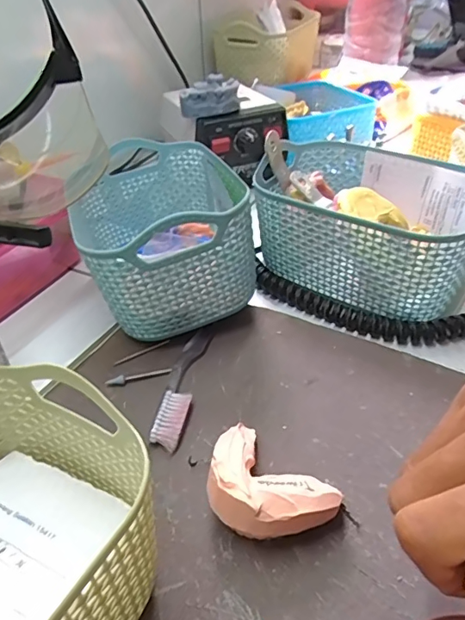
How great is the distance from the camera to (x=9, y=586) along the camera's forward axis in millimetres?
186

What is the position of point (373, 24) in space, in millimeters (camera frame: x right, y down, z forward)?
(198, -401, 687)

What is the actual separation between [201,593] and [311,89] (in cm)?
63.5

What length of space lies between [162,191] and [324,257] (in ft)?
0.56

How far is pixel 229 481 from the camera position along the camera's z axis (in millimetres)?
226

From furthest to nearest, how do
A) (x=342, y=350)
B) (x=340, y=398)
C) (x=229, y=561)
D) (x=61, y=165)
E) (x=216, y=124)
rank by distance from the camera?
(x=216, y=124) > (x=61, y=165) > (x=342, y=350) > (x=340, y=398) > (x=229, y=561)

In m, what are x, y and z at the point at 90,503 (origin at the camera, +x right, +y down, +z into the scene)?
(-0.064, 0.088, 0.221)

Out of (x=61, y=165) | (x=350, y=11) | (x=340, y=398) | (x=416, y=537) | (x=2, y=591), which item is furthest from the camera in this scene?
(x=350, y=11)

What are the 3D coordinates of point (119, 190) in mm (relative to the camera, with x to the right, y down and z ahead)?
(-99, -104, 427)

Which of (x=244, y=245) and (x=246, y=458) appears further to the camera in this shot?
(x=244, y=245)

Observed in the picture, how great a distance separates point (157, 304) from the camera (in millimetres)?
314

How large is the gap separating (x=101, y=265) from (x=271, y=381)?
130mm

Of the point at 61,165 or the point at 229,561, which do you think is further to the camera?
the point at 61,165

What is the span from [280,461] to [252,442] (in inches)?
0.99

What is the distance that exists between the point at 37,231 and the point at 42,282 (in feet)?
0.25

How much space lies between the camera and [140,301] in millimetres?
311

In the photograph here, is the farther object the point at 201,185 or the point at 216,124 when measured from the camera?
the point at 216,124

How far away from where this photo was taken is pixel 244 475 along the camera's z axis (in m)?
0.23

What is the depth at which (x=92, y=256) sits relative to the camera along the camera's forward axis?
29.0 cm

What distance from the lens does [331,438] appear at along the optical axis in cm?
28.2

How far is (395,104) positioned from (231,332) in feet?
1.52

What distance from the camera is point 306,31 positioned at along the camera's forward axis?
748 millimetres

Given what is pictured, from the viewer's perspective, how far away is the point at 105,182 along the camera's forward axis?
1.378ft
